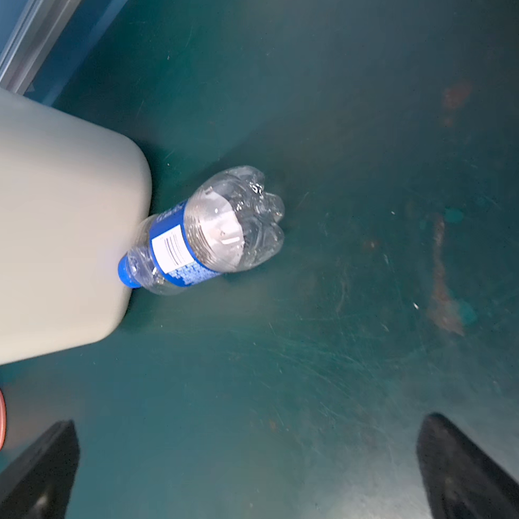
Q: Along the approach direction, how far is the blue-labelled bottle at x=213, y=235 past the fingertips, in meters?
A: about 0.137 meters
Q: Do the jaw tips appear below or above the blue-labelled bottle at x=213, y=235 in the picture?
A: below
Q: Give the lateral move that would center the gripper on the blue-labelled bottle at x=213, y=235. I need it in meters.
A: left: 0.012 meters
